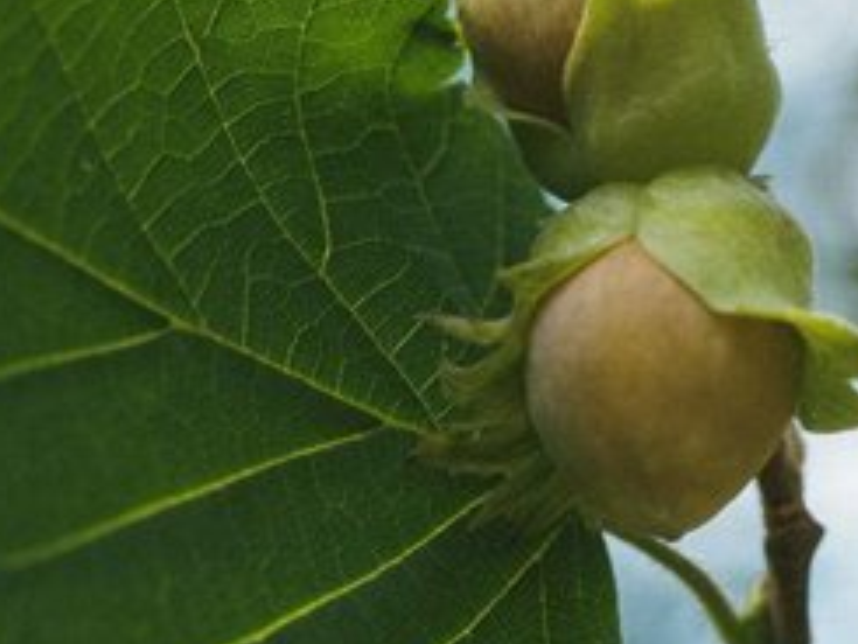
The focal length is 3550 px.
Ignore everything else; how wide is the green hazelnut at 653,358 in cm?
2.1 centimeters

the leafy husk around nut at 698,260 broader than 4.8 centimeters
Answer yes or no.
no

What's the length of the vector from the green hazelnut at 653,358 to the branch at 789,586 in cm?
3.0 centimeters

